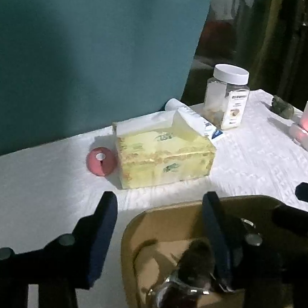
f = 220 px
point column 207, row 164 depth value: 280 mm
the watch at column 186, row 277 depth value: 124 mm
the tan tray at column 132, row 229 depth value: 172 mm
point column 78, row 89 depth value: 292 mm
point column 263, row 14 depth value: 970 mm
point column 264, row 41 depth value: 995 mm
